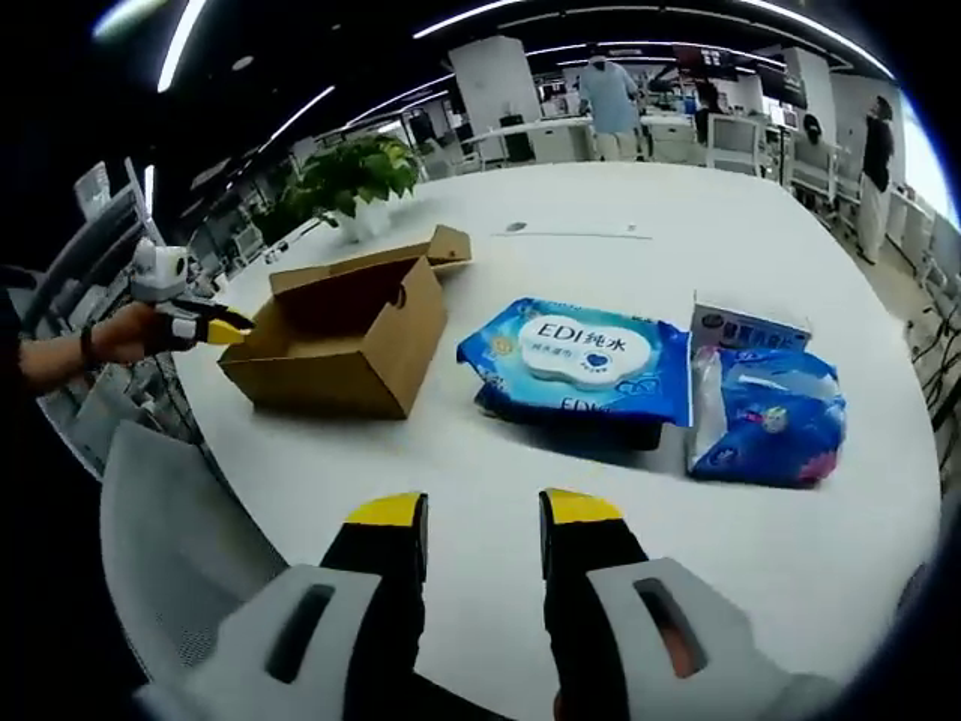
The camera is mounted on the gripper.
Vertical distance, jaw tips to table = 9.0 centimetres
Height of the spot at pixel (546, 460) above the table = 0.0 centimetres
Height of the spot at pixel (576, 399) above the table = 4.4 centimetres
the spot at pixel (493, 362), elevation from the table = 4.6 centimetres
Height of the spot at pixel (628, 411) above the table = 4.5 centimetres
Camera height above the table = 21.7 centimetres
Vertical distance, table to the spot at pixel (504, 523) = 0.0 centimetres
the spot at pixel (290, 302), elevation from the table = 7.0 centimetres
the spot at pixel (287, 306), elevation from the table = 6.5 centimetres
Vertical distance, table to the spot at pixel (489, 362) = 4.7 centimetres
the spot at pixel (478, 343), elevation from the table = 5.3 centimetres
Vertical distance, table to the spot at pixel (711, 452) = 2.4 centimetres
